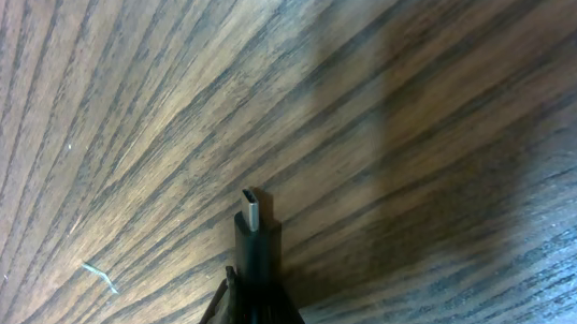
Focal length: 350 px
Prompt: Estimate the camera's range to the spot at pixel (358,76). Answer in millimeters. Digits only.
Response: 69

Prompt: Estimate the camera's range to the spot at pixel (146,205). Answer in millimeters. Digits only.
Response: 100

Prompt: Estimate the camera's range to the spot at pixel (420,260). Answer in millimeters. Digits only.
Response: 78

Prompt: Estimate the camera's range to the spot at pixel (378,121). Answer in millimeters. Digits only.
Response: 70

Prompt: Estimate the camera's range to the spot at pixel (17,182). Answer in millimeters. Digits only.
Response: 118

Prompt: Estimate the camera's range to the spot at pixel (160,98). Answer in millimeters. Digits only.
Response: 85

